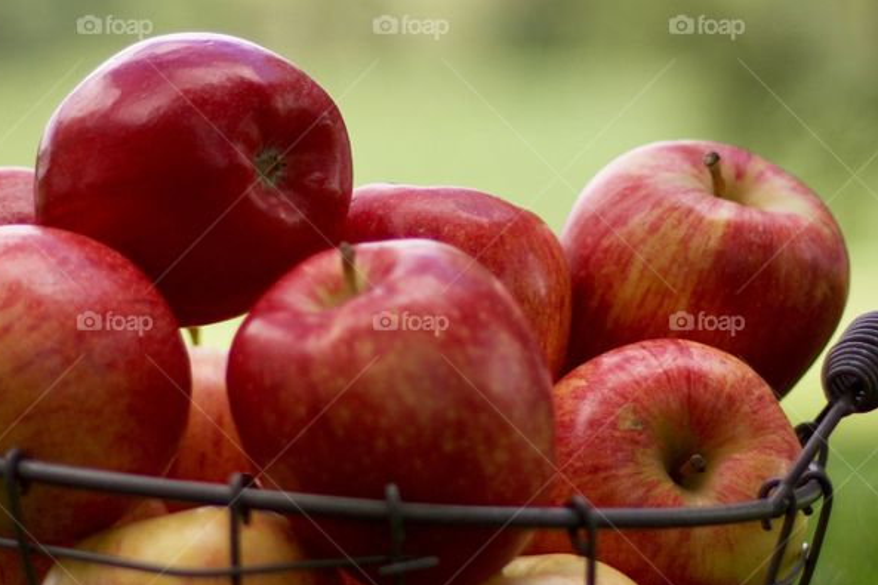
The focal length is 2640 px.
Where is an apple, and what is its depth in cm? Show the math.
Pixel: (396, 402)
Endpoints: (293, 268), (514, 553)
Size in pixels = sqrt((514 - 293)**2 + (553 - 268)**2) = 361 px
True size ~ 7.9 cm
Distance = focal length * true size / size in pixels = 2640 * 7.9 / 361 = 57.8 cm
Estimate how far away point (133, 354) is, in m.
0.607
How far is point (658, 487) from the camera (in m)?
0.635
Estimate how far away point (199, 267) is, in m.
0.651
